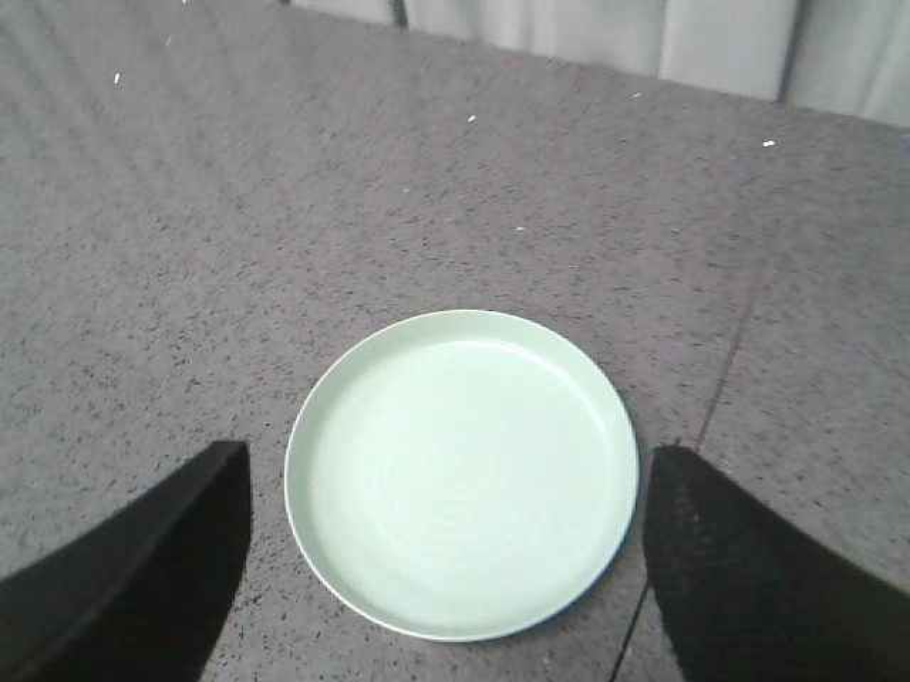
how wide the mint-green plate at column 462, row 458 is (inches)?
Close to 7.3in.
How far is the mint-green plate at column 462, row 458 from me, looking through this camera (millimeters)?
Depth: 391mm.
